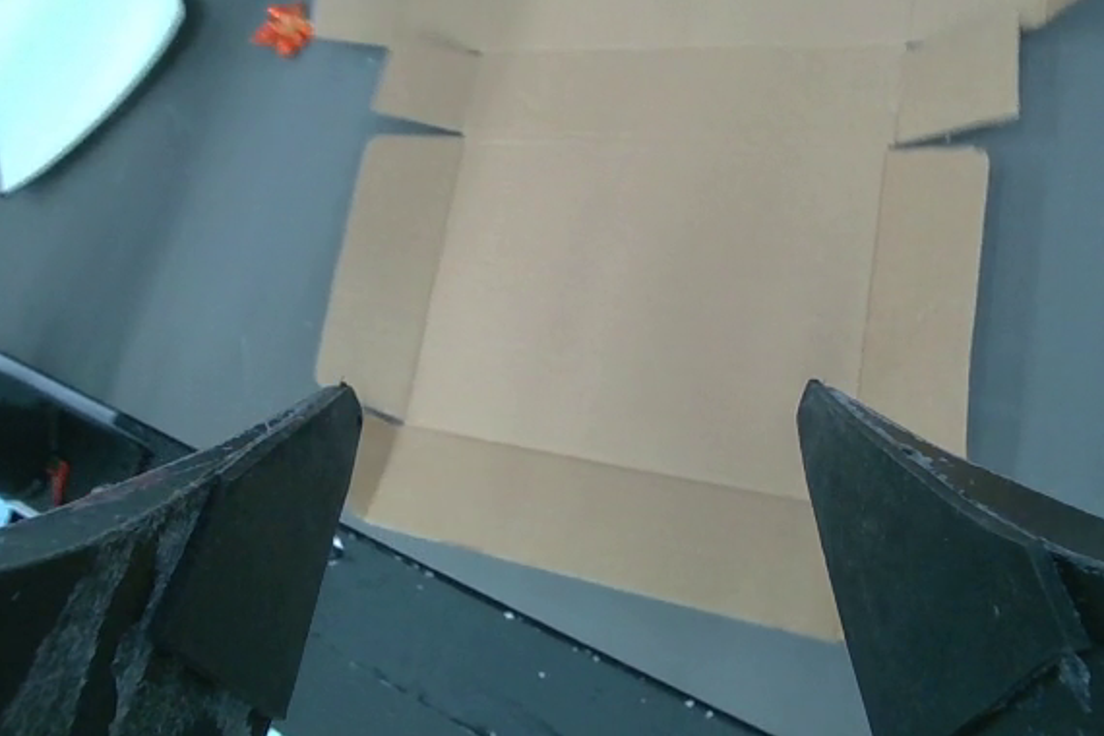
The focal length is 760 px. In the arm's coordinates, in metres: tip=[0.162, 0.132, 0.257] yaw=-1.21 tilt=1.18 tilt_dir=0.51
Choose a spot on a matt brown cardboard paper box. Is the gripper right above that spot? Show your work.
Matt brown cardboard paper box: pixel (680, 33)
Spot straight below the gripper: (755, 470)
Error right in the picture ~ -0.028 m
Error up in the picture ~ 0.250 m
Picture right, in the arm's axes = (cos(yaw), sin(yaw)) = (cos(-1.21), sin(-1.21)) = (0.353, -0.936)
Picture up, in the arm's axes = (-sin(yaw), cos(yaw)) = (0.936, 0.353)
Move = error right * picture right + error up * picture up = -0.028 * (0.353, -0.936) + 0.250 * (0.936, 0.353) = (0.224, 0.114) m
Goal = tip + move = (0.162, 0.132) + (0.224, 0.114) = (0.386, 0.246) m
Distance to move = sqrt(0.224**2 + 0.114**2) = 0.251 m
Lined up (within 0.02 m)? 0.251 >= 0.02, so no
